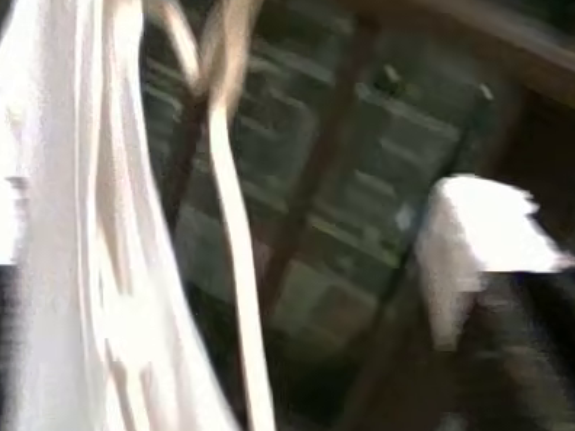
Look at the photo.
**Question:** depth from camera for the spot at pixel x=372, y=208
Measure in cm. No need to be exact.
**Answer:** 92 cm

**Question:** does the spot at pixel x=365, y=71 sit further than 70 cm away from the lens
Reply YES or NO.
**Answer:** YES

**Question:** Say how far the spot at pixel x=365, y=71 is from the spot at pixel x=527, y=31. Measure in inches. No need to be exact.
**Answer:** 6 in

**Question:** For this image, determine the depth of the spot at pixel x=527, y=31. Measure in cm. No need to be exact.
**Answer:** 78 cm

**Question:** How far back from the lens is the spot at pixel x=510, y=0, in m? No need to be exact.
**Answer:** 0.81 m

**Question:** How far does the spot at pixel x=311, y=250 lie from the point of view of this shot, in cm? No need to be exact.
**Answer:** 98 cm

